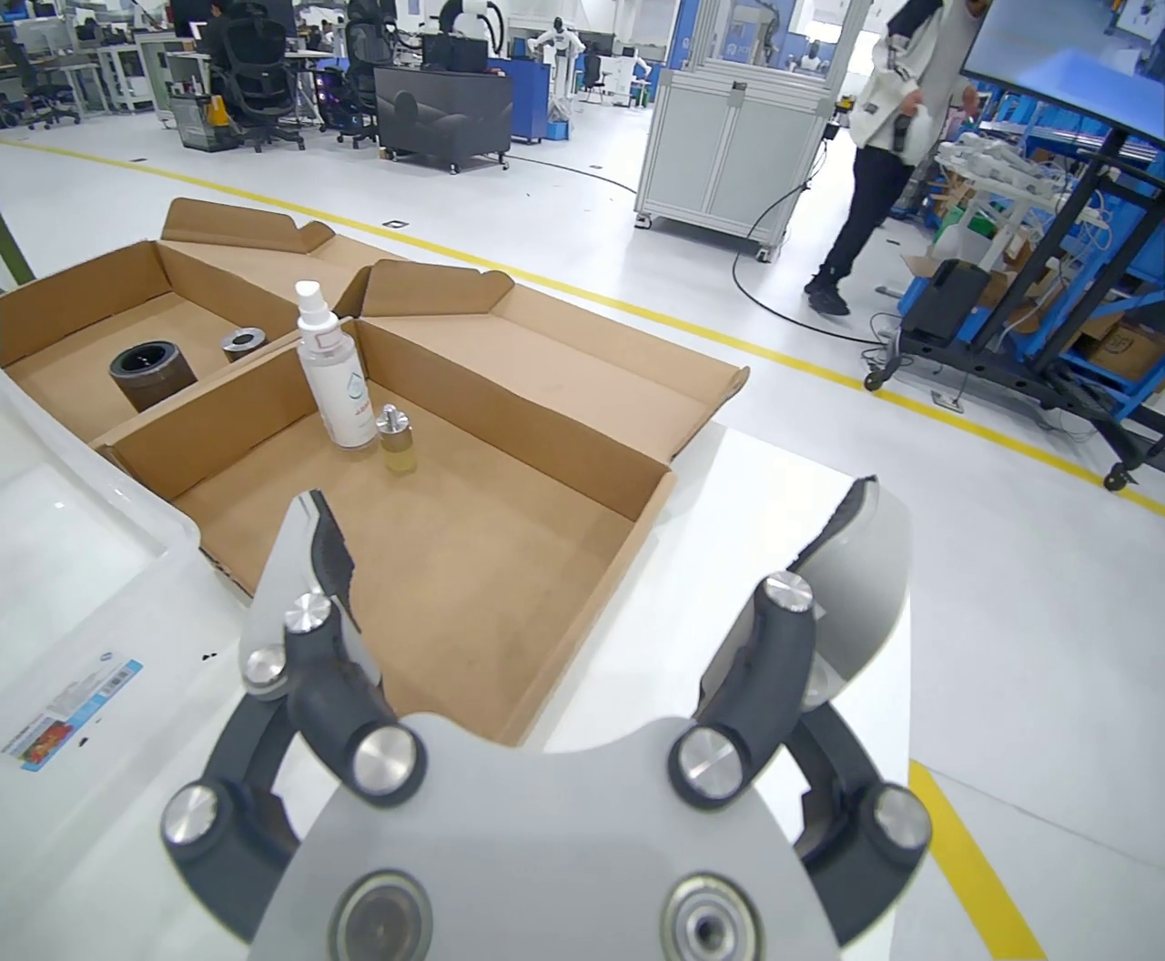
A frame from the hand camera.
If the image were rotated by two quarter turns, would the cylindrical bearing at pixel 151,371 sit on the left or right?
right
If the cylindrical bearing is pushed straight away from the bottle at pixel 329,359, which way does the cylindrical bearing slide in the image, left or right?
left
Which way should I slide the picture under the crop box to centre the bottle at pixel 329,359, left or right?
right
